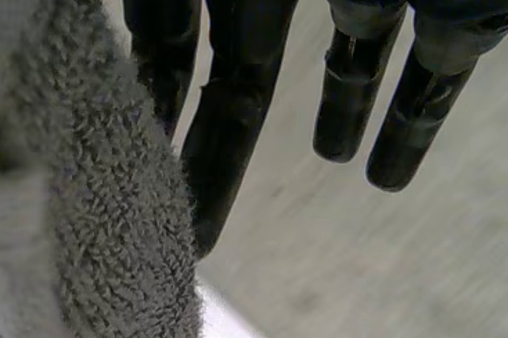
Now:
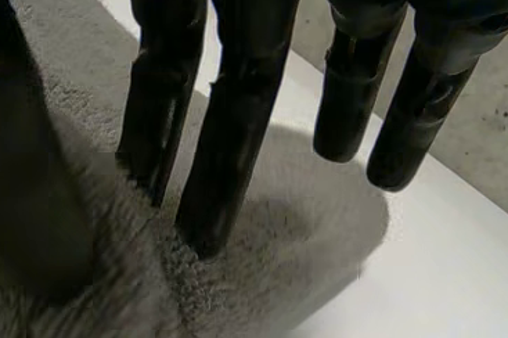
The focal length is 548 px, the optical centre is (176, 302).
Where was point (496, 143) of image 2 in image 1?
[303, 322]
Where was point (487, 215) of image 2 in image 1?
out of view
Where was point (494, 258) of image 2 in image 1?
out of view
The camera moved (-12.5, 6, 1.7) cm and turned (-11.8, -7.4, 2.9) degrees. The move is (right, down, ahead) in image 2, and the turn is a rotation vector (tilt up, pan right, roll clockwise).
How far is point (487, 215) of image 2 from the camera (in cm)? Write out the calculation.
Same point in image 1: out of view, so can't triangulate
Depth by eye ≈ 56.2 cm
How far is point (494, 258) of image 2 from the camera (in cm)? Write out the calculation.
Same point in image 1: out of view, so can't triangulate
Depth by eye ≈ 48.8 cm
